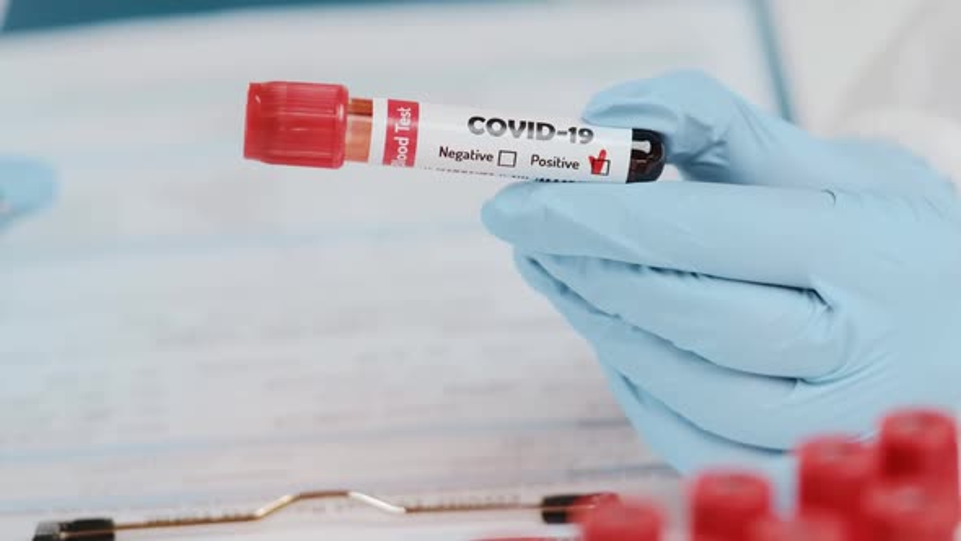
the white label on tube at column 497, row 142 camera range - 0.37m
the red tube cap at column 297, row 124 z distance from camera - 0.37m
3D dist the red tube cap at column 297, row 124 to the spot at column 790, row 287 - 0.11m
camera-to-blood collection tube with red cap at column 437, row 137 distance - 0.37m
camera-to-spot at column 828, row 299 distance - 0.39m
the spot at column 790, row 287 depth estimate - 0.40m
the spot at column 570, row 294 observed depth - 0.41m
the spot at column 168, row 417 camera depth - 0.45m
